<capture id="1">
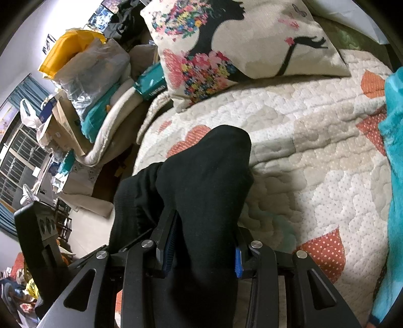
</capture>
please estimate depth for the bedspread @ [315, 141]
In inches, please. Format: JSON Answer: {"estimate_in": 5.4}
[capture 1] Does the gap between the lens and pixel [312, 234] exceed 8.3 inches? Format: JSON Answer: {"estimate": false}
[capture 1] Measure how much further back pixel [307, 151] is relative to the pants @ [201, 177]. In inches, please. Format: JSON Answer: {"estimate_in": 1.1}
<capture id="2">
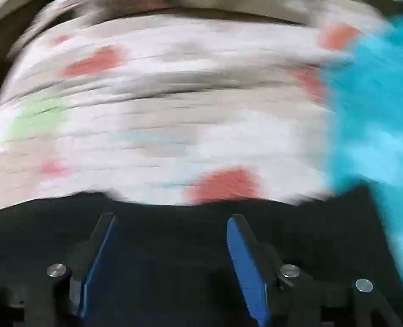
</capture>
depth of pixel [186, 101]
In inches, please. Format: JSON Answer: {"estimate_in": 11.1}
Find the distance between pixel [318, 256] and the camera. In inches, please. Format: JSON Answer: {"estimate_in": 6.1}
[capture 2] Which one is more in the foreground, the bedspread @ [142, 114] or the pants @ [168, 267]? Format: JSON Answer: {"estimate": "pants"}
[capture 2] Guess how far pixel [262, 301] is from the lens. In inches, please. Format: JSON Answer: {"estimate_in": 2.7}
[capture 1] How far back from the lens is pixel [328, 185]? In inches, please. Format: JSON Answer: {"estimate_in": 4.7}
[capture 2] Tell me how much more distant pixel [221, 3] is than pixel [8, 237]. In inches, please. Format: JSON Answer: {"estimate_in": 5.0}
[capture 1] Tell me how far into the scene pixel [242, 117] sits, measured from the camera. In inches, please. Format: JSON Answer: {"estimate_in": 8.8}
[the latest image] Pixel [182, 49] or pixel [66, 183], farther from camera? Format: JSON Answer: {"estimate": "pixel [182, 49]"}
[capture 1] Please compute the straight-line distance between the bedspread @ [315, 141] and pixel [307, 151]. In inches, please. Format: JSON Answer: {"estimate_in": 0.6}
